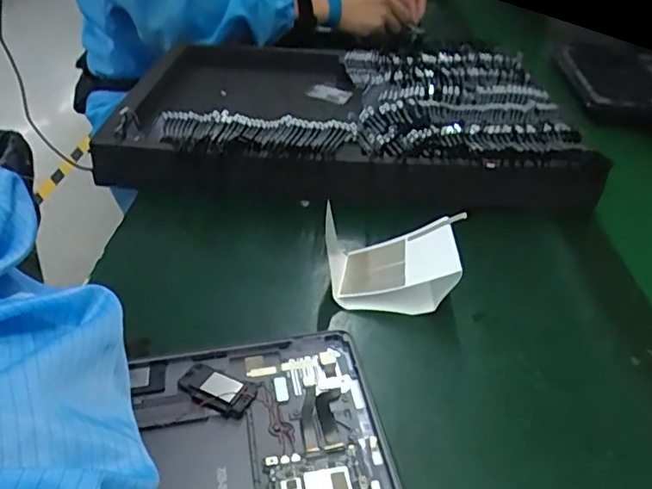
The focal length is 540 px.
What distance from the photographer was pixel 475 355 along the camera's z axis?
0.34m

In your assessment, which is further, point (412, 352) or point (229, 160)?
point (229, 160)

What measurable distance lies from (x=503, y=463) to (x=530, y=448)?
19 millimetres

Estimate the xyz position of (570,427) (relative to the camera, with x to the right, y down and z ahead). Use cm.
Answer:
(13.2, 9.9, 29.2)

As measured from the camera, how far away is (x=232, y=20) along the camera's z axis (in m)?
0.66

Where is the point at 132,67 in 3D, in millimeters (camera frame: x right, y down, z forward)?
(-295, -269, 822)

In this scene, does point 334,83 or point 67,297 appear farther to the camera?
point 334,83

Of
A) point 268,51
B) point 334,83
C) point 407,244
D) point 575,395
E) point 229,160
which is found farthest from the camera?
point 268,51

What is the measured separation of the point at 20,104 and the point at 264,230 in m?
0.69

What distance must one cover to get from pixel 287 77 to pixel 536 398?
49.0 cm

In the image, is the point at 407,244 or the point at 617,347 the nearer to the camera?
the point at 617,347

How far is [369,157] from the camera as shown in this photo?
1.474 ft

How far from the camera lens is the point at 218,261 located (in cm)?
41.6

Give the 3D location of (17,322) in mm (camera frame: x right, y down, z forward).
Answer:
(-145, 37, 255)

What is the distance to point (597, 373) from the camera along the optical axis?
1.038ft

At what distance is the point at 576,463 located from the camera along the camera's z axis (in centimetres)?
27.2

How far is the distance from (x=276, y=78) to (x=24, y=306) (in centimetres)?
47.3

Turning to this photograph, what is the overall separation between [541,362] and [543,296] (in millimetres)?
70

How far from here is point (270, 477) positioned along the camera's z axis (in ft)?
0.81

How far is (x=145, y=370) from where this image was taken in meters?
0.29

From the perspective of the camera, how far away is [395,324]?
1.184 feet

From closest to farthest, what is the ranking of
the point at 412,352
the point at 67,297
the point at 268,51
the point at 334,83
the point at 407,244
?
1. the point at 67,297
2. the point at 412,352
3. the point at 407,244
4. the point at 334,83
5. the point at 268,51

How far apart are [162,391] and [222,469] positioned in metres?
0.06
